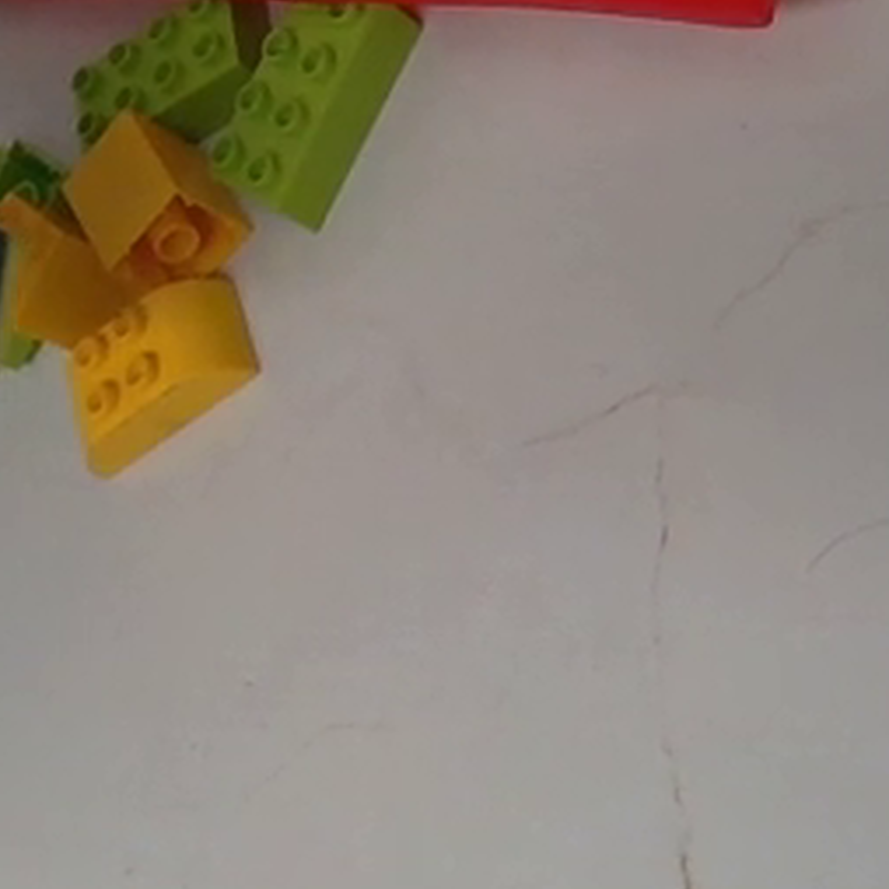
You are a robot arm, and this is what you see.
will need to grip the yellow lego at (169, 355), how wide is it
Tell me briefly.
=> The yellow lego at (169, 355) is roughly 0.036 m across.
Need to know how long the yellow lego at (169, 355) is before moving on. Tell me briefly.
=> End to end, the yellow lego at (169, 355) spans about 0.056 m.
